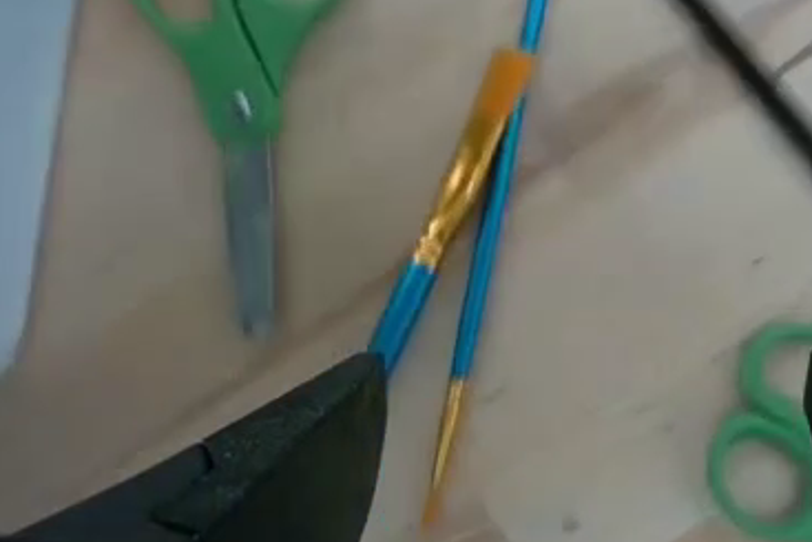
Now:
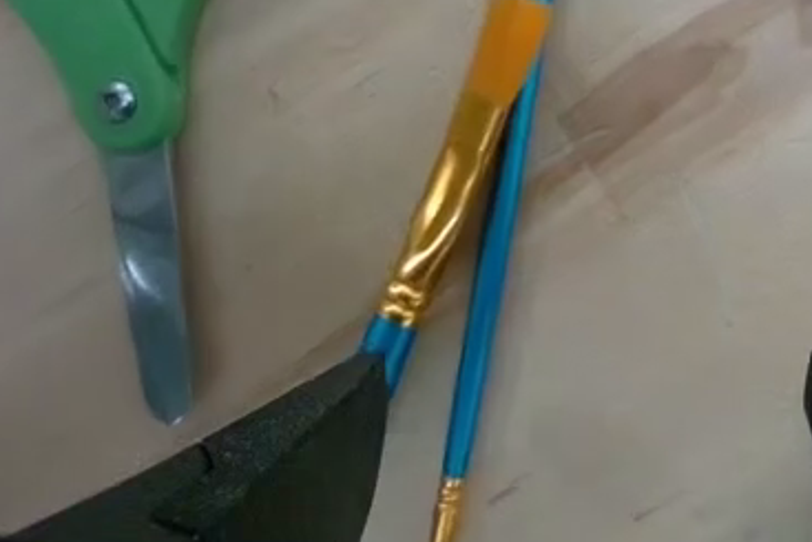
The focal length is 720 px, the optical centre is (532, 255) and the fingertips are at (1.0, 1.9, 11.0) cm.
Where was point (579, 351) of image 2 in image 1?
[550, 292]
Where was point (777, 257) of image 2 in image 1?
[686, 228]
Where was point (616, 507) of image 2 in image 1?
[576, 405]
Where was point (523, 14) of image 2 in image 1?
[515, 61]
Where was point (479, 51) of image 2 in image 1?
[484, 86]
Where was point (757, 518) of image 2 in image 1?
[674, 415]
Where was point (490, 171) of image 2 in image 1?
[490, 165]
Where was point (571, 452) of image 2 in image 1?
[543, 364]
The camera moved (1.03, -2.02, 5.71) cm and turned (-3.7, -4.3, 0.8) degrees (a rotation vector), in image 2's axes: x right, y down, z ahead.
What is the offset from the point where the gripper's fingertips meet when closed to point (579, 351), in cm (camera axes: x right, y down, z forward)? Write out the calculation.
Same point in image 1: (550, 292)
Lens distortion: small
Corrected for the turn = (550, 292) rotated by (3.7, 4.3, -0.8) degrees = (604, 245)
Disparity in y = 245 − 351 = -106 px
Pixels from centre = 245 − 255 = -10 px
Depth = (focal length × move down − pixels from centre × move ahead) ÷ disparity = (720 × (-2.02) − (-10) × 5.71) ÷ (-106) = (-1454.4 − (-57.1)) ÷ (-106) = -1397.3 ÷ (-106) = 13.2 cm
Right of the camera = (x − centre x) × depth ÷ focal length = (579 − 532) × 13.2 ÷ 720 = 0.9 cm
Down from the camera = (y − centre y) × depth ÷ focal length = (351 − 255) × 13.2 ÷ 720 = 1.8 cm
From the fingertips = (right, down, depth) − fingertips = (0.9, 1.8, 13.2) − (1.0, 1.9, 11.0) = (-0.1, -0.1, 2.2) cm
Between the fingers? no
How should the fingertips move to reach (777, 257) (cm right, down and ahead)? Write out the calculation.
Same point in image 1: (686, 228)
Lens distortion: small
Corrected for the turn = (686, 228) rotated by (3.7, 4.3, -0.8) degrees = (744, 178)
Disparity in y = 178 − 257 = -79 px
Pixels from centre = 178 − 255 = -77 px
Depth = (focal length × move down − pixels from centre × move ahead) ÷ disparity = (720 × (-2.02) − (-77) × 5.71) ÷ (-79) = (-1454.4 − (-439.67)) ÷ (-79) = -1014.73 ÷ (-79) = 12.8 cm
Right of the camera = (x − centre x) × depth ÷ focal length = (777 − 532) × 12.8 ÷ 720 = 4.4 cm
Down from the camera = (y − centre y) × depth ÷ focal length = (257 − 255) × 12.8 ÷ 720 = 0.0 cm
From the fingertips = (right, down, depth) − fingertips = (4.4, 0.0, 12.8) − (1.0, 1.9, 11.0) = (3.4, -1.9, 1.8) cm
Between the fingers? no
